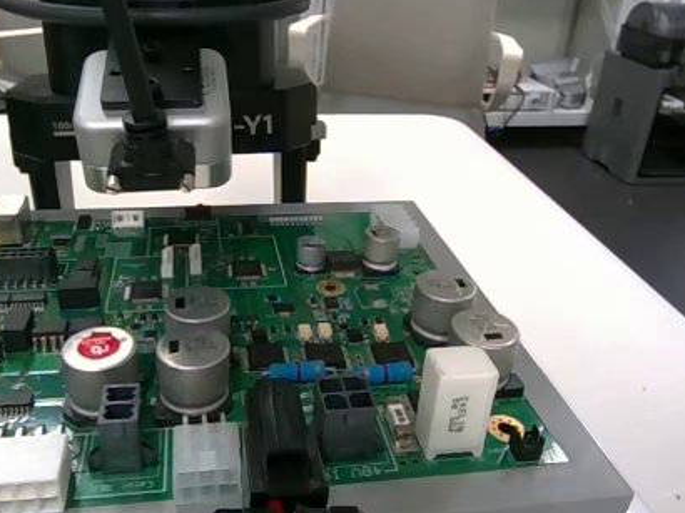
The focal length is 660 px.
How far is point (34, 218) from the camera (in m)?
0.257
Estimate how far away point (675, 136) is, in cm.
266.3
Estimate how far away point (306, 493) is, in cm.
10.2
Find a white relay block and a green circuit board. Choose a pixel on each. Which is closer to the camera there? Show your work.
White relay block: at (458, 395), depth ≈ 14.0 cm
Green circuit board: at (279, 303), depth ≈ 20.3 cm
Compare the depths: 14.0 < 20.3
Closer: white relay block
